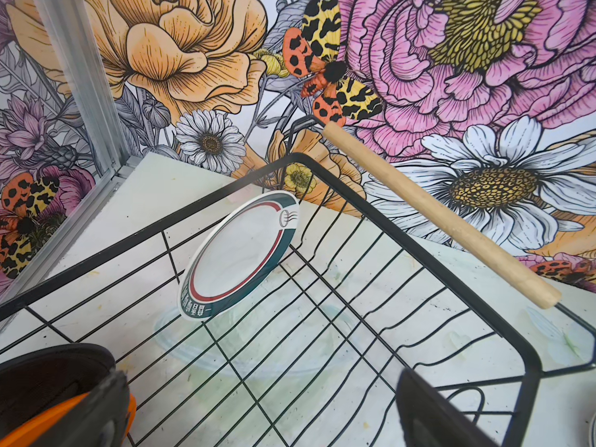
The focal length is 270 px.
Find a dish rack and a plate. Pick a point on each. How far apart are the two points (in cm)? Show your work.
Dish rack: pixel (280, 356), depth ~ 35.3 cm
Plate: pixel (259, 227), depth ~ 31.9 cm
Gap in the image plane ~ 15.9 cm
Depth gap = 35.3 - 31.9 = 3.4 cm
Distance = sqrt(gap in the image plane**2 + depth gap**2) = sqrt(15.9**2 + 3.4**2) = 16.3 cm
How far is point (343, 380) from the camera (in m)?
0.338
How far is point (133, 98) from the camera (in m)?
0.454
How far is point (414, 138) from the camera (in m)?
0.385
